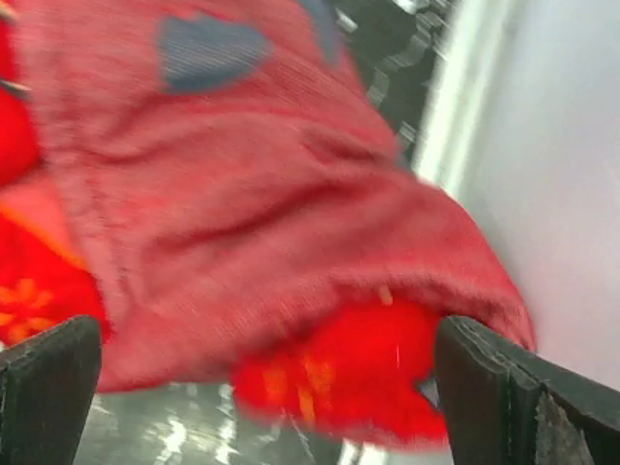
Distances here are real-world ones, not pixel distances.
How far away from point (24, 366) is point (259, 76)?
0.269 meters

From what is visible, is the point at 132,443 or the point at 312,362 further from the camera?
the point at 132,443

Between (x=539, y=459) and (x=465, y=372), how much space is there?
3.6 cm

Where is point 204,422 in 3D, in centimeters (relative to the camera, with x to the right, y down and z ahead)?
(-7.0, 12.7, 37.9)

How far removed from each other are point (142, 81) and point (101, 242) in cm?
9.6

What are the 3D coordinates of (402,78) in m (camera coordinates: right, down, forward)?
(0.066, -0.110, 0.423)

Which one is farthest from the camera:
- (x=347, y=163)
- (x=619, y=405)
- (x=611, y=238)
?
(x=347, y=163)

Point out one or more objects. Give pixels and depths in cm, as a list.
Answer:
- cloth (225,197): 33.3 cm

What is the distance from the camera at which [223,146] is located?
0.336m

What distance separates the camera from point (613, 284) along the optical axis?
11.01 inches

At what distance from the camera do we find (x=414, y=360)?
1.066ft

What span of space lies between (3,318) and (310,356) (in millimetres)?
190

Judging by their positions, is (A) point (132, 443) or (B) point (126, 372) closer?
(B) point (126, 372)

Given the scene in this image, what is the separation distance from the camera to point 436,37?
0.431 m

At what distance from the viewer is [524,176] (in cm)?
38.2

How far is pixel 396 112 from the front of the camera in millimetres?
420

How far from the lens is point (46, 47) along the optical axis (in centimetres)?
29.9

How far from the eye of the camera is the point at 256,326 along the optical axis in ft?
1.044
